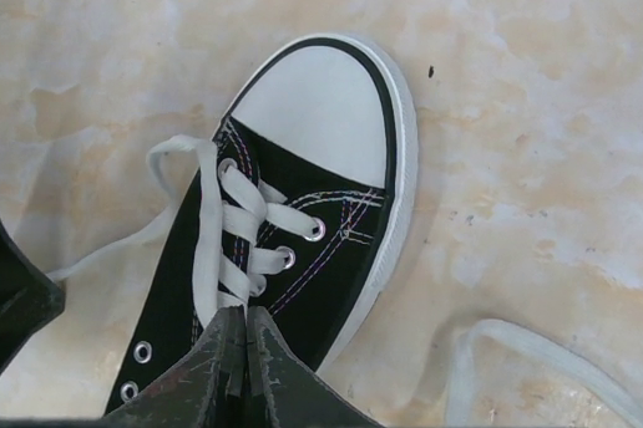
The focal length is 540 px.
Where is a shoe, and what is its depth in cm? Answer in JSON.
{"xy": [285, 238], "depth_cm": 21.1}
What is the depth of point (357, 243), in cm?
20.6
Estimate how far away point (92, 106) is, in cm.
27.8
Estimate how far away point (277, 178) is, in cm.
20.8
